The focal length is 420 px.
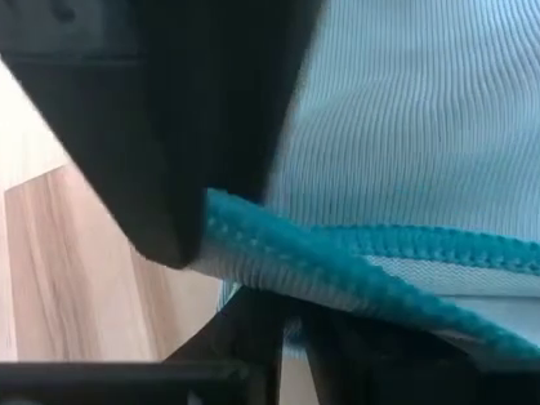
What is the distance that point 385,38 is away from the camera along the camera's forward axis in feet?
0.419

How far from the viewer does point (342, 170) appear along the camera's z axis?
118 millimetres

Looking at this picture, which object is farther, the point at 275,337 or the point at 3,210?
the point at 3,210

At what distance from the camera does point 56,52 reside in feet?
0.132

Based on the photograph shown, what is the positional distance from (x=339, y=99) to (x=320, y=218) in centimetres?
3.6

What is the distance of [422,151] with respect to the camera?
0.380 feet

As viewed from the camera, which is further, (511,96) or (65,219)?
(65,219)

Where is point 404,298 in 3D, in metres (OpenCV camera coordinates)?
(0.022, 0.016, 0.071)

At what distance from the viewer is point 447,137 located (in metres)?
0.116

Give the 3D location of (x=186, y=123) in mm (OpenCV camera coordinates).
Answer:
(-10, -9, 48)

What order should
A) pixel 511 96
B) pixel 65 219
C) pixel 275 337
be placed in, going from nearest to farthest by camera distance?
pixel 275 337 → pixel 511 96 → pixel 65 219

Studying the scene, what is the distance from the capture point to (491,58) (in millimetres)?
118

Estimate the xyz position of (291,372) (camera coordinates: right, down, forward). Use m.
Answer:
(0.005, 0.043, 0.106)

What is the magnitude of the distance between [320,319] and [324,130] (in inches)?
2.34

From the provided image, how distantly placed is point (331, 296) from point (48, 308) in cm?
9.9

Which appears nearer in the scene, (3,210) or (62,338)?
(62,338)

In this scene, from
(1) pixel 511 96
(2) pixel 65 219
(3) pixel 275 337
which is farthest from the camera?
(2) pixel 65 219

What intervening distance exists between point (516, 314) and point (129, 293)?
0.102 metres

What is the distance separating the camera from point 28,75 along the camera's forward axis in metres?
0.043

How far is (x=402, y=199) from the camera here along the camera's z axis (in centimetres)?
11.5

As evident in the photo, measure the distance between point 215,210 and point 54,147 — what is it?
0.373 ft

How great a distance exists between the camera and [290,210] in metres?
0.117
